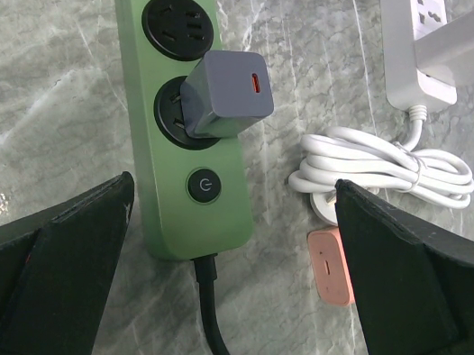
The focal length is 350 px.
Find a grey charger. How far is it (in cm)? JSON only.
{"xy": [225, 94], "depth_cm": 13.7}
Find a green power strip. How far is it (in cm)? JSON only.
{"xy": [186, 229], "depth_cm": 15.4}
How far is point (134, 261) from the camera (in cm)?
16.7
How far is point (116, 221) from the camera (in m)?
0.132
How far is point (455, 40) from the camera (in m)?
0.244
